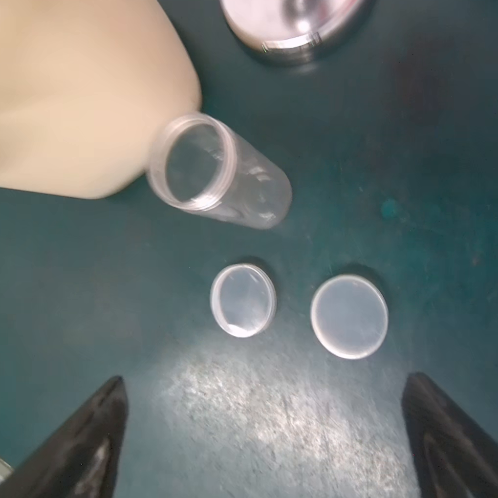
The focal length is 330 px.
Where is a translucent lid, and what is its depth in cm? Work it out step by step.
Location: (350, 308)
Edge pixels: (311, 316), (387, 316)
Size in the image = 387 - 311 = 76 px
True size ≈ 5.6 cm
Depth = focal length * true size / size in the image = 330 * 5.6 / 76 = 24.3 cm
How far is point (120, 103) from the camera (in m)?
0.252
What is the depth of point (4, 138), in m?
0.209
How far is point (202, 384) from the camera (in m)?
0.289
